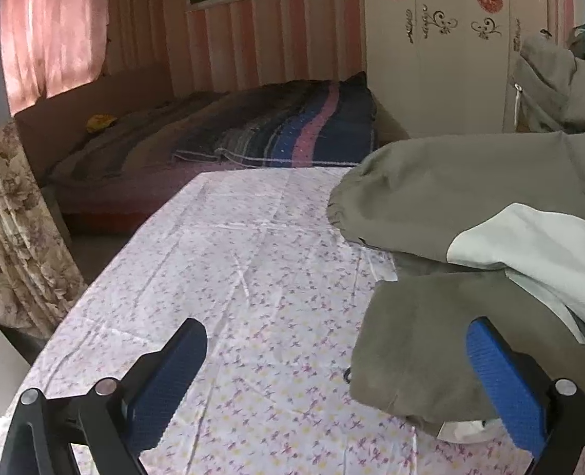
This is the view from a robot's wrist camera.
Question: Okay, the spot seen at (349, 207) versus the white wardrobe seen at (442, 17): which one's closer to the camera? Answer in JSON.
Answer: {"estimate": "spot seen at (349, 207)"}

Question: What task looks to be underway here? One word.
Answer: Folding

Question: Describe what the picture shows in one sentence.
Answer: A gripper with two blue pads reaches over a floral-covered surface with an olive and white garment on it, with a striped blanket, a curtain and a pale cabinet behind.

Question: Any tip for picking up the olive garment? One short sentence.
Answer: Pinch a single edge of the fabric and lift slowly so it doesn't bunch up.

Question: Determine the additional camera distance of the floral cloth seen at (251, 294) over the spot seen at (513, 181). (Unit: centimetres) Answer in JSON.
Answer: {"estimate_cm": 9}

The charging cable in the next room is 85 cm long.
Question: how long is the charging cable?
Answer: 85 cm

